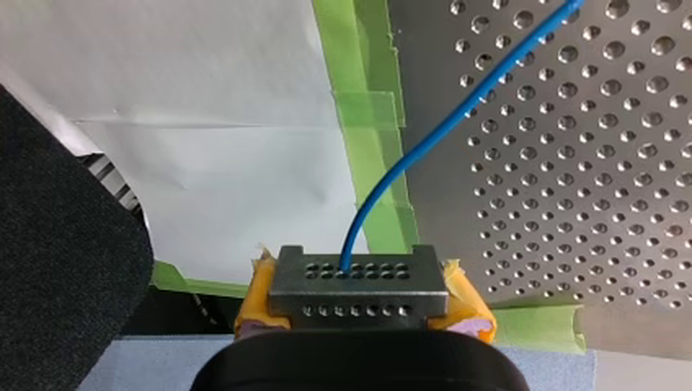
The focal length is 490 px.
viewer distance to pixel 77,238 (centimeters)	46.7
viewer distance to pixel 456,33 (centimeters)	25.3
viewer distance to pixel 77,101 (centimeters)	41.5
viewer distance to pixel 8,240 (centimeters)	41.8
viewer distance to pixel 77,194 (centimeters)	47.1
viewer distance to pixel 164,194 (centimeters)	46.5
